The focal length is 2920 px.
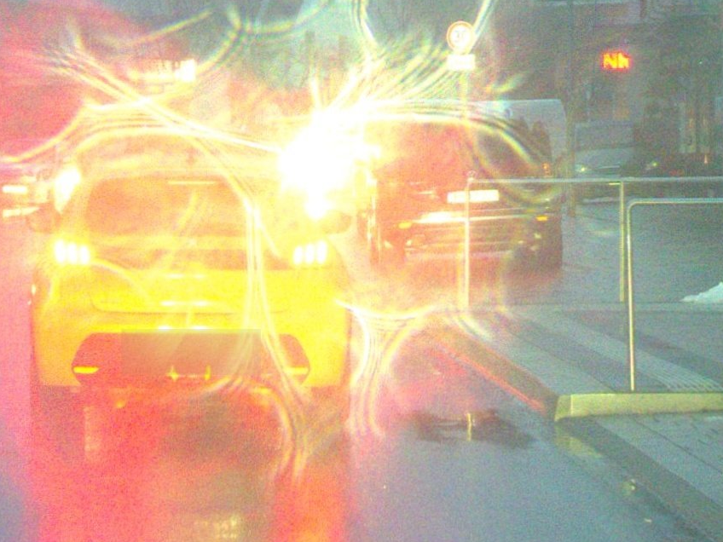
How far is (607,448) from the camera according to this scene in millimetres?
15614

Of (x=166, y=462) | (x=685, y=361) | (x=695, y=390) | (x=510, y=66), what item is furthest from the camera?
(x=510, y=66)

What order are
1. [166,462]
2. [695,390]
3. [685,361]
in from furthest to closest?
[685,361]
[695,390]
[166,462]

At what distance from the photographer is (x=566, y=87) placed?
58229mm

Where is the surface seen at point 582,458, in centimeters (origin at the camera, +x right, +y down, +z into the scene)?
(118, 99, 1559)

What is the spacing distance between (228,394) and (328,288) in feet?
2.47

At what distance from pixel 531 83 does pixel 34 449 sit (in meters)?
44.3

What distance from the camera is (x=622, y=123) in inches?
2291

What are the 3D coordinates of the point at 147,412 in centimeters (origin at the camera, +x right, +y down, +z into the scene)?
(-107, 71, 1465)

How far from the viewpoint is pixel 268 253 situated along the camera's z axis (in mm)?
14764

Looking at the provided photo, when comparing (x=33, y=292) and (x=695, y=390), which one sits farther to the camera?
(x=695, y=390)

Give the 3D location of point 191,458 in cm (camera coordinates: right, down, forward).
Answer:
(-85, 93, 1464)

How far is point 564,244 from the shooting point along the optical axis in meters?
30.2

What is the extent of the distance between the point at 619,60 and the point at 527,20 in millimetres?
13066

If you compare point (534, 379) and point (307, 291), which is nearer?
point (307, 291)

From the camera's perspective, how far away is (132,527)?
1470 centimetres

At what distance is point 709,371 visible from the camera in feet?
55.1

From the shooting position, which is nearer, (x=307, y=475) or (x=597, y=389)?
(x=307, y=475)

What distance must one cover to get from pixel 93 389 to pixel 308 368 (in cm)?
109

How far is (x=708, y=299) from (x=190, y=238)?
9.59 meters

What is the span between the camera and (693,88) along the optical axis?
67.9 m

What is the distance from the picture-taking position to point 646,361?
15757mm

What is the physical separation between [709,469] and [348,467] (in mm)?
2189
